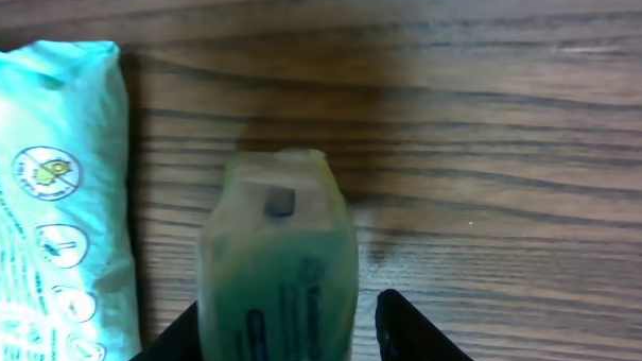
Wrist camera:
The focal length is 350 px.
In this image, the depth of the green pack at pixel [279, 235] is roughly 0.067 metres.
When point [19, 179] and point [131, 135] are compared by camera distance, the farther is point [131, 135].
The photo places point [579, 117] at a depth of 0.090 metres.
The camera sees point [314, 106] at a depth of 0.093 metres.
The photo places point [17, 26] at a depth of 0.090 metres.
